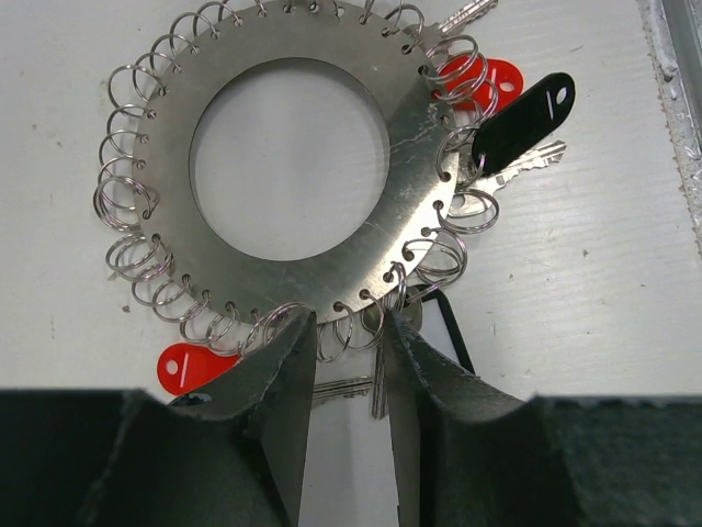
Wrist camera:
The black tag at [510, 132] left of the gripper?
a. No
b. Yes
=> a
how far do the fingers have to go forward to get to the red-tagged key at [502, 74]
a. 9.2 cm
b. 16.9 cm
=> a
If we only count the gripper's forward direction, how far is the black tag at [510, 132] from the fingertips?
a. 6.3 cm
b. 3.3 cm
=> a
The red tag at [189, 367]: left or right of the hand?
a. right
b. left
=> b
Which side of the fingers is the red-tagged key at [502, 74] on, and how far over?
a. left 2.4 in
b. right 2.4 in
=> b
